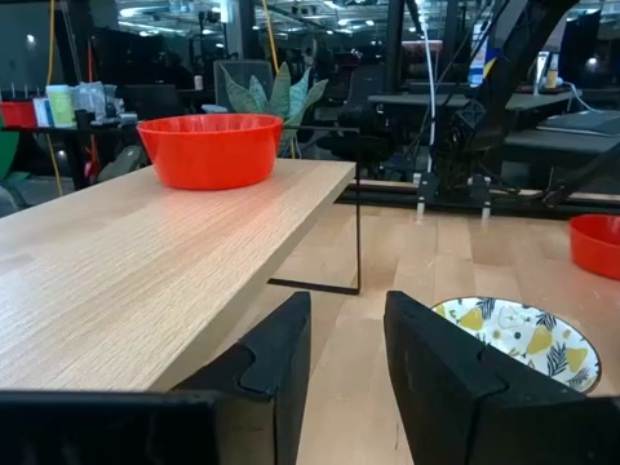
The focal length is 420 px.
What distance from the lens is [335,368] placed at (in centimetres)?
36.4

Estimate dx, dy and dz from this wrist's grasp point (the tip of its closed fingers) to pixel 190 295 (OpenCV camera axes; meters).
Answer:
(-0.066, 0.009, 0.083)

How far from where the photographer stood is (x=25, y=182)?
3.327 meters

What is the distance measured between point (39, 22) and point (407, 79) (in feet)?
9.843

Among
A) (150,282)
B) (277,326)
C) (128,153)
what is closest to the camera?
(277,326)

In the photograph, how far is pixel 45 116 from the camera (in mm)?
2698

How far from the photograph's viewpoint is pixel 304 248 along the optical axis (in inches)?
23.80

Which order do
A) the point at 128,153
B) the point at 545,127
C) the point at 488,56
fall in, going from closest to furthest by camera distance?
the point at 488,56, the point at 545,127, the point at 128,153

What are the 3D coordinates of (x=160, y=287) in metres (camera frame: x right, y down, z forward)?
(-0.071, 0.026, 0.199)

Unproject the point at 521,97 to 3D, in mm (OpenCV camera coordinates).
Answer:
(660, -422, 1300)

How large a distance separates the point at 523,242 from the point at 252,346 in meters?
0.633

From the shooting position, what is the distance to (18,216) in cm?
29.1

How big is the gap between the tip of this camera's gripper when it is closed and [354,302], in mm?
362

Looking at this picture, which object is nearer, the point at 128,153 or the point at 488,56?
the point at 488,56

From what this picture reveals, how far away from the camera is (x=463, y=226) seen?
674 millimetres

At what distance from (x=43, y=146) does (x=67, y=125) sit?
2.582 ft

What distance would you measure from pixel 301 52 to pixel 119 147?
1.562 m

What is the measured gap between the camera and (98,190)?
0.350 metres

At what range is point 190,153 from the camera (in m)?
0.317

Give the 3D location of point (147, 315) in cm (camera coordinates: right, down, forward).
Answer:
(-6.9, 3.5, 17.7)

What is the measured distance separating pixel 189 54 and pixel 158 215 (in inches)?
135.17

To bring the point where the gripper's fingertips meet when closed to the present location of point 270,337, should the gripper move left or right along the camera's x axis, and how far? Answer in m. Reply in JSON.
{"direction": "left", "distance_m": 0.018}

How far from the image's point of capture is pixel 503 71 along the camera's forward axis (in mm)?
624

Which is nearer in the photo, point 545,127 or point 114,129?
point 545,127

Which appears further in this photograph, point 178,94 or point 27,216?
point 178,94

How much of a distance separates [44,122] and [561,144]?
2.937 m

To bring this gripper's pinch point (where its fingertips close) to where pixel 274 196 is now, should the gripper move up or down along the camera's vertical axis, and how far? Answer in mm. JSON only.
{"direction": "up", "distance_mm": 48}
